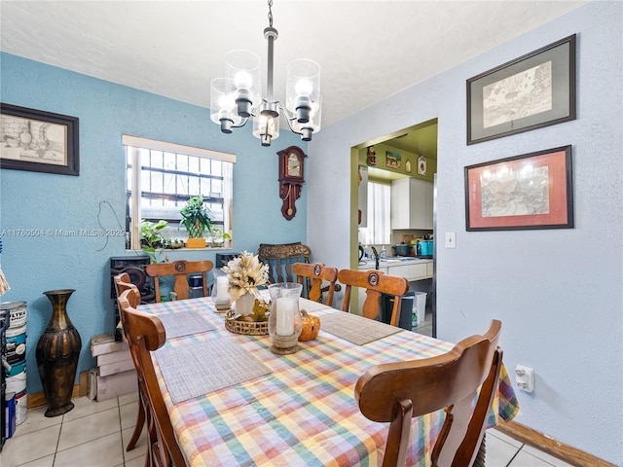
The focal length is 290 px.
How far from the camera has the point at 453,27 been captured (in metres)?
1.75

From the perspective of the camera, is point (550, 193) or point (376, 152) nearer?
point (550, 193)

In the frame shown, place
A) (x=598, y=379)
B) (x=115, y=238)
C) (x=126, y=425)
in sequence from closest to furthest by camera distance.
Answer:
(x=598, y=379)
(x=126, y=425)
(x=115, y=238)

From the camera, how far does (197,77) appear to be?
232cm

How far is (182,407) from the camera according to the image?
0.72 meters

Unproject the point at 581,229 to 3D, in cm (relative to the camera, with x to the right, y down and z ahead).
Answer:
(150, -2, 158)

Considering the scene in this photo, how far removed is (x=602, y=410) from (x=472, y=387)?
1.68 m

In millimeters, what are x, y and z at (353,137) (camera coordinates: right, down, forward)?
(443, -1002, 2982)

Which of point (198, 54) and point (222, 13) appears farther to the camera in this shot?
point (198, 54)

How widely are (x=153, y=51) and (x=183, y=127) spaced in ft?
2.65

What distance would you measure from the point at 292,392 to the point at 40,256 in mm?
2380

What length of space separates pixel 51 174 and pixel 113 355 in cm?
144

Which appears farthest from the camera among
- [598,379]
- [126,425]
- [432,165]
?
[432,165]

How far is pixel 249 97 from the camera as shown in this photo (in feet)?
4.38

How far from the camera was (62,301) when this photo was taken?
6.72ft

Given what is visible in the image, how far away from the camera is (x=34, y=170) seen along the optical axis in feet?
6.84

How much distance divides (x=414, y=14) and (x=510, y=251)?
1.56 meters

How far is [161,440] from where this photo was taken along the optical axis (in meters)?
0.78

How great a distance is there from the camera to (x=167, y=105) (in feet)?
8.71

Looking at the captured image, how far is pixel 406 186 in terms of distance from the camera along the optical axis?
14.9 feet

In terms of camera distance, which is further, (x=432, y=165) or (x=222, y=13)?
(x=432, y=165)

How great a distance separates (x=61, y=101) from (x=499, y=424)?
3905mm

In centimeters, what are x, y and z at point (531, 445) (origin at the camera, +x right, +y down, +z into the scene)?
(131, 127, 171)
